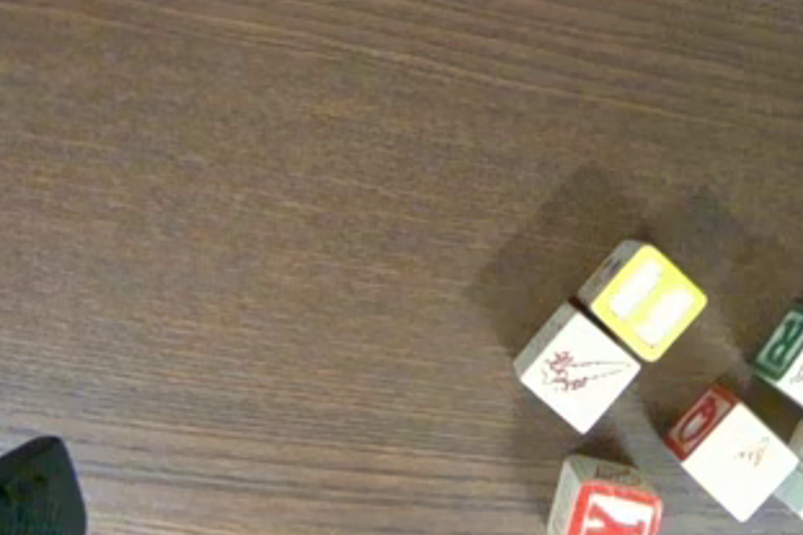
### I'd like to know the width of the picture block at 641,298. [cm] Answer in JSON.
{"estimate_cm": 3.5}

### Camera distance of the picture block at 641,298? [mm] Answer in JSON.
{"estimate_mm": 285}

